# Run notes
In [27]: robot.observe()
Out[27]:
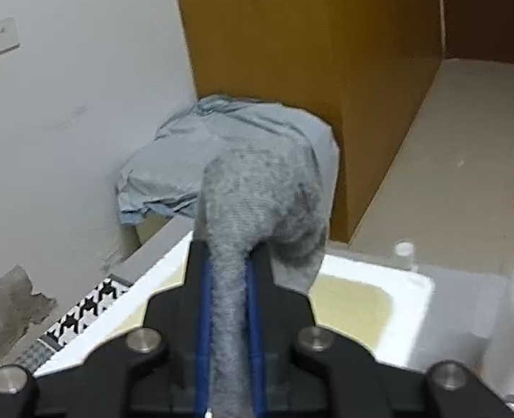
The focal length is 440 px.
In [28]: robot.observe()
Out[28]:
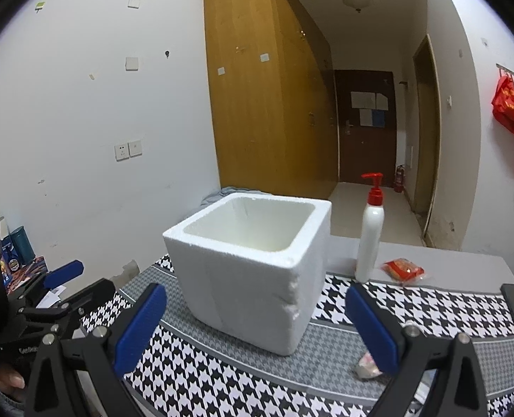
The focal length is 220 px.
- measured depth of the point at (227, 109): 1480 millimeters
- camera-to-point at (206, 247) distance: 219 millimeters
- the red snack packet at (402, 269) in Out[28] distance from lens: 335 millimeters
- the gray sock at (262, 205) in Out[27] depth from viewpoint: 106 millimeters
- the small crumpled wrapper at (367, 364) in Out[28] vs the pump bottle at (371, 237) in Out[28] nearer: The small crumpled wrapper
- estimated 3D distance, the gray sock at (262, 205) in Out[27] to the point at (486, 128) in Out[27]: 2554 millimeters
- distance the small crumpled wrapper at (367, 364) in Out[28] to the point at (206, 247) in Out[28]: 237 millimeters
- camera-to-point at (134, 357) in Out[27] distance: 76 millimeters
